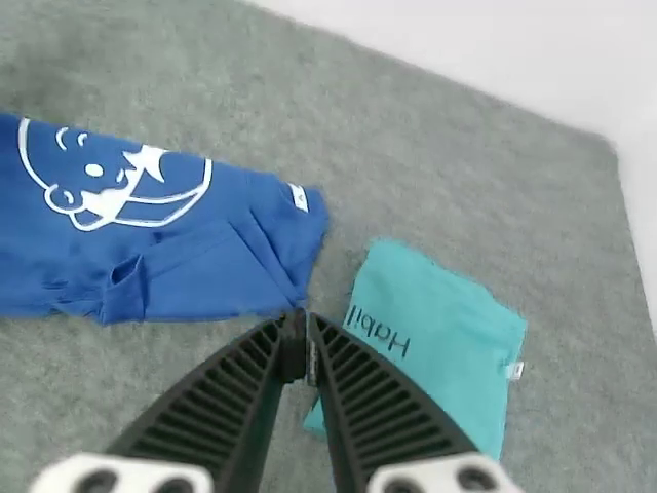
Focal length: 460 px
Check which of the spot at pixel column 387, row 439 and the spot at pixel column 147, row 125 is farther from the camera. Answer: the spot at pixel column 147, row 125
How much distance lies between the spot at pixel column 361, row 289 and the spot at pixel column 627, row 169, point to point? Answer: 44.7 cm
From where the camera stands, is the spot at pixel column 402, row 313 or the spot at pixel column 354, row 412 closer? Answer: the spot at pixel column 354, row 412
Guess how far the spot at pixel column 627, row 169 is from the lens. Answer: 60.6 cm
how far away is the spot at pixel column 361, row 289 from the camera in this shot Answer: 37.6 cm
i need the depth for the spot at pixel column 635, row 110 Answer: 58.1 cm
